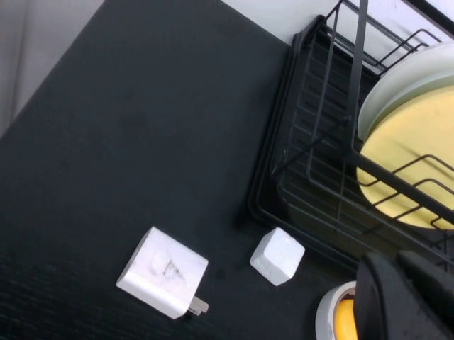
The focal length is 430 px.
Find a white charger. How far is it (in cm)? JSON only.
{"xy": [163, 273], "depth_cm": 31.8}
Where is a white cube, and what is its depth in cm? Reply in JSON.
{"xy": [277, 258], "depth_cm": 38.0}
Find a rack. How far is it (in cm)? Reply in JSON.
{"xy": [305, 191], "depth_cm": 45.4}
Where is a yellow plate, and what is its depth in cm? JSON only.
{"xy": [418, 129], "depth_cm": 40.9}
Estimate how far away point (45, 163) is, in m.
0.349
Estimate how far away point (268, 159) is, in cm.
45.0
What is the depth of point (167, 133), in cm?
42.6
